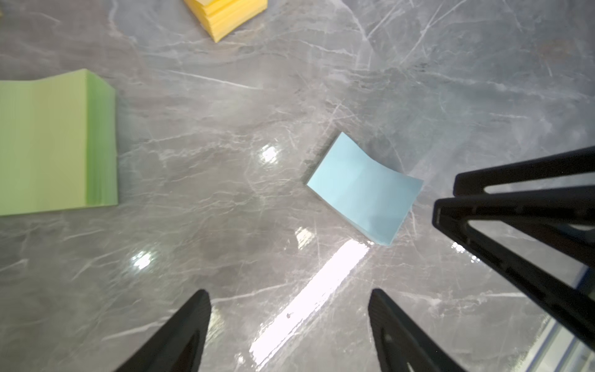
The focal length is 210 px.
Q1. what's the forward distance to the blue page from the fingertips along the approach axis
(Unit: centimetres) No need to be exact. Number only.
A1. 9

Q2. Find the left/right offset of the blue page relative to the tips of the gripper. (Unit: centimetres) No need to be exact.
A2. 7 to the right

